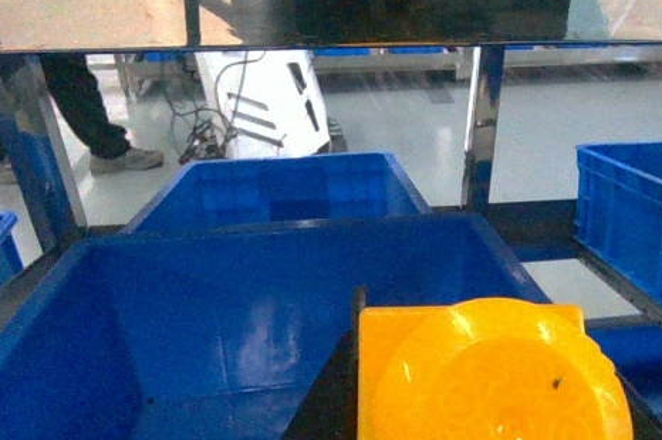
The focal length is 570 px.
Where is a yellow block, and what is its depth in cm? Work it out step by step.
Pixel: (492, 433)
Edge pixels: (357, 425), (631, 425)
Span in pixels = 631 − 357 = 274 px
Actual span ≈ 3.1 cm
Depth = focal length × actual span / span in pixels = 570 × 3.1 / 274 = 6.4 cm
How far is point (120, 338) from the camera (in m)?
0.53
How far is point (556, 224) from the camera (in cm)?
101.7
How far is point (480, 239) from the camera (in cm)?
51.3
